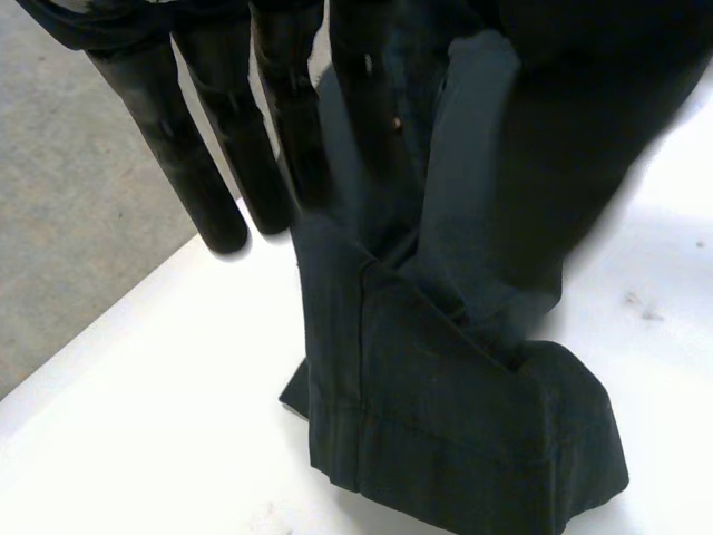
- The spot at pixel x=654, y=320 is how far from the spot at pixel x=696, y=396 (centimeters)?
- Looks like 4.9 centimeters.
- Give me the depth of the spot at pixel x=696, y=396. I need it in centimeters.
- Estimated at 20.3 centimeters.
- Next: depth of the spot at pixel x=147, y=400 minus depth of the spot at pixel x=654, y=320. I need it in centimeters.
- Close to 15.8 centimeters.
- How far back from the lens is the spot at pixel x=670, y=332 (centimeters)?
- Roughly 23.1 centimeters from the viewpoint.
- Tell me by how much the spot at pixel x=160, y=247 is farther from the camera than the spot at pixel x=627, y=300. I need it in centimeters.
- Just about 47.6 centimeters.
- What is the true 3D distance from the spot at pixel x=147, y=400 to the spot at pixel x=160, y=247 (centimeters)?
- roughly 39.4 centimeters
